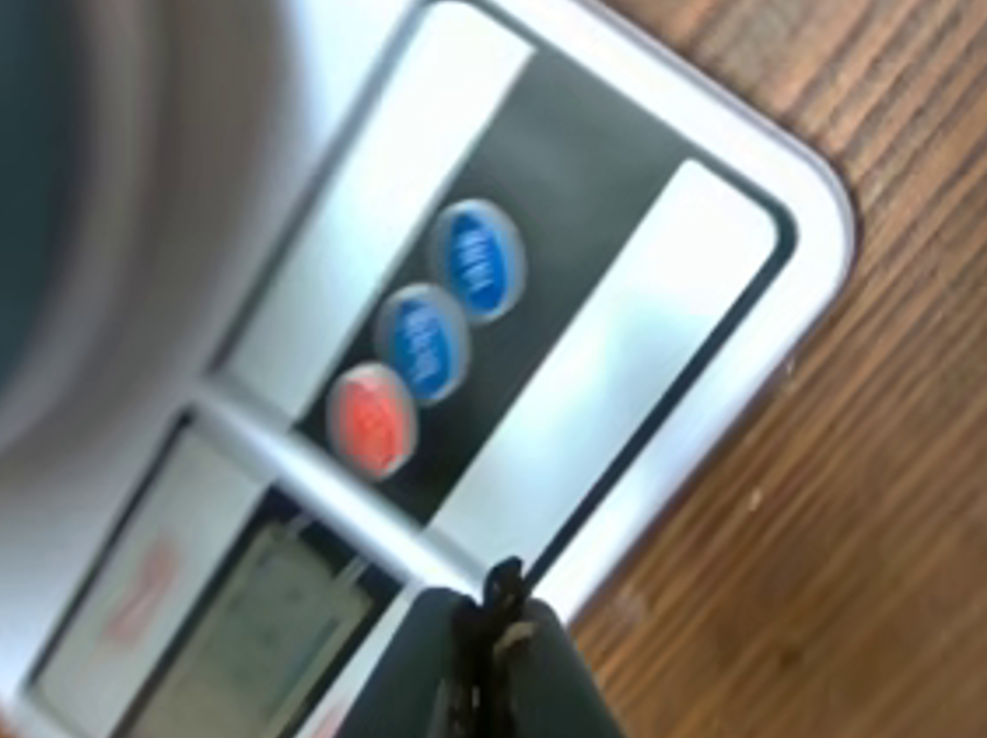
Does the blue MODE button at (474, 232) fit in 0.03 m of space side to side? Answer yes or no.
yes
